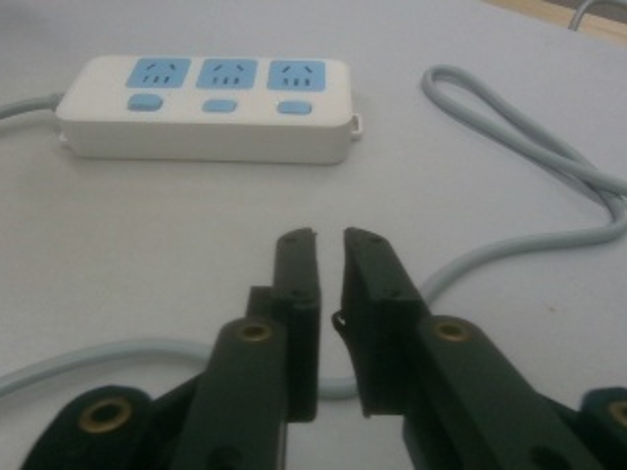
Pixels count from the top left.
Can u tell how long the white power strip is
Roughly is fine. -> Approx. 16 cm.
